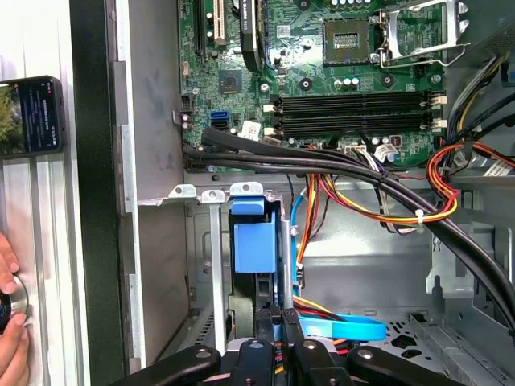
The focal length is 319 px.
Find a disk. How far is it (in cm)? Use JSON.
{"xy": [256, 250], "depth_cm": 16.7}
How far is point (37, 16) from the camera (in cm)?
33.3
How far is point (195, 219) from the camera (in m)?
0.328
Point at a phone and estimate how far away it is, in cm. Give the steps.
Position in the image: (31, 115)
Opposite edges: (27, 78), (34, 154)
Span in pixels = sqrt((34 - 27)^2 + (154 - 78)^2) = 76 px
True span: about 7.9 cm
Distance = focal length * true span / span in pixels = 319 * 7.9 / 76 = 33.2 cm
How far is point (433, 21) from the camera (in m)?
0.287
